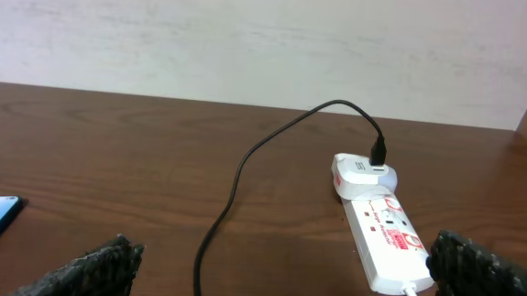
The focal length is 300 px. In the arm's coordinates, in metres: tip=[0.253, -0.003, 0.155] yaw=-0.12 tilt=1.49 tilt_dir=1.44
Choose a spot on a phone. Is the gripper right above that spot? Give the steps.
Phone: pixel (4, 207)
Where the gripper would land: below the image
Gap right in the image ≈ -0.266 m
Gap up in the image ≈ 0.168 m
Image right, in the arm's axes = (cos(yaw), sin(yaw)) = (cos(-0.12), sin(-0.12)) = (0.993, -0.120)
Image up, in the arm's axes = (-sin(yaw), cos(yaw)) = (0.120, 0.993)
Move = gap right × image right + gap up × image up = -0.266 × (0.993, -0.120) + 0.168 × (0.120, 0.993) = (-0.244, 0.199) m
New position = tip + move = (0.253, -0.003) + (-0.244, 0.199) = (0.009, 0.196) m
Length of the move = √((-0.244)² + 0.199²) = 0.315 m
Lined up (within 0.02 m)? 0.315 ≥ 0.02, so no
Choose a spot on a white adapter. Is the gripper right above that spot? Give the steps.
White adapter: pixel (390, 247)
Where the gripper would land: below the image
Gap right in the image ≈ 0.124 m
Gap up in the image ≈ 0.141 m
Image right, in the arm's axes = (cos(yaw), sin(yaw)) = (cos(-0.12), sin(-0.12)) = (0.993, -0.120)
Image up, in the arm's axes = (-sin(yaw), cos(yaw)) = (0.120, 0.993)
Move = gap right × image right + gap up × image up = 0.124 × (0.993, -0.120) + 0.141 × (0.120, 0.993) = (0.140, 0.125) m
New position = tip + move = (0.253, -0.003) + (0.140, 0.125) = (0.393, 0.122) m
Length of the move = √(0.140² + 0.125²) = 0.188 m
Lined up (within 0.02 m)? 0.188 ≥ 0.02, so no
